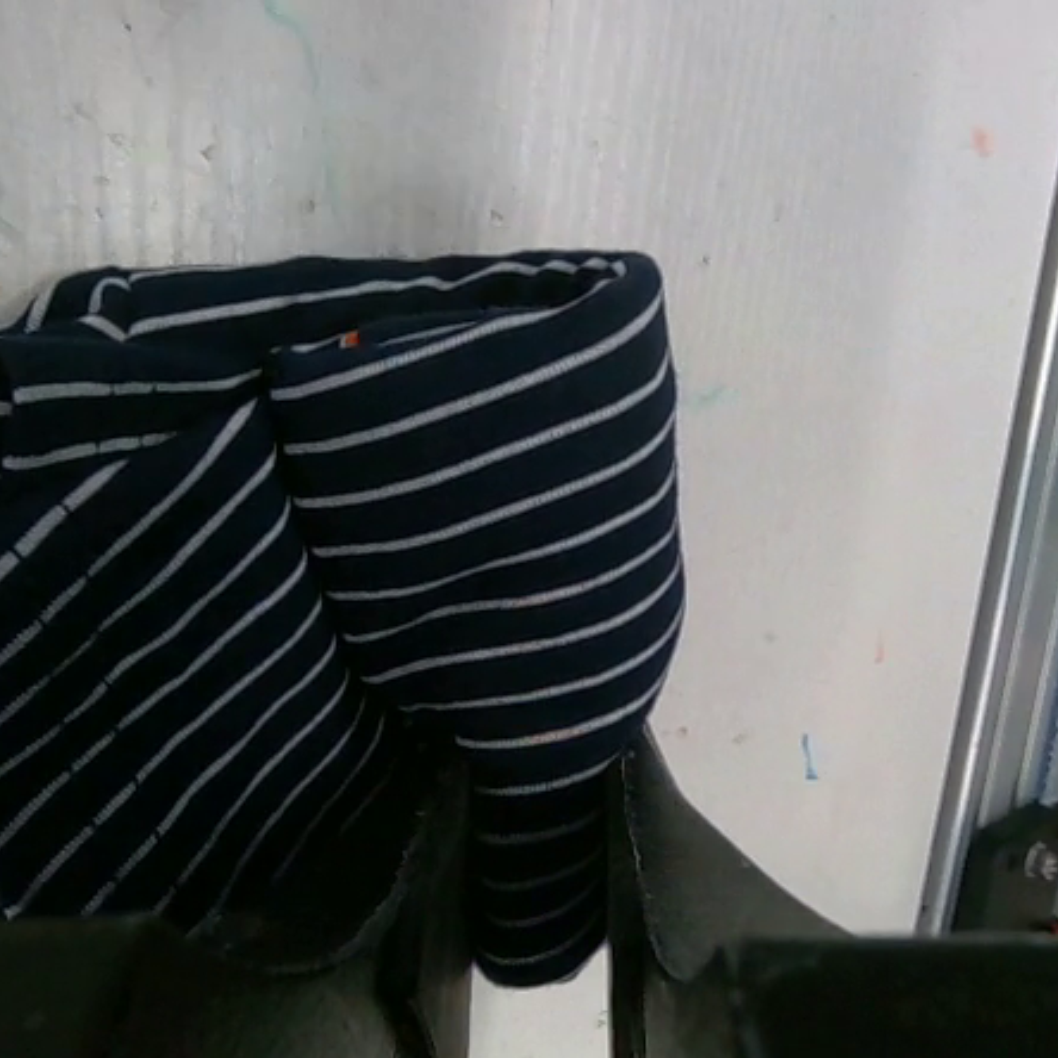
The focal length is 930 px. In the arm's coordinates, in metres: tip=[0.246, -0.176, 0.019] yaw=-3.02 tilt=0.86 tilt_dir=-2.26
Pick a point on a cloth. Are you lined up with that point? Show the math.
Cloth: at (177, 534)
Going straight down, the gripper lands at: (487, 696)
Error right in the picture ≈ -0.053 m
Error up in the picture ≈ 0.041 m
Picture right, in the arm's axes = (cos(yaw), sin(yaw)) = (cos(-3.02), sin(-3.02)) = (-0.993, -0.121)
Picture up, in the arm's axes = (-sin(yaw), cos(yaw)) = (0.121, -0.993)
Move = error right × picture right + error up × picture up = -0.053 × (-0.993, -0.121) + 0.041 × (0.121, -0.993) = (0.058, -0.034) m
New position = tip + move = (0.246, -0.176) + (0.058, -0.034) = (0.304, -0.210) m
Distance to move = √(0.058² + (-0.034)²) = 0.067 m
Lined up (within 0.02 m)? 0.067 ≥ 0.02, so no
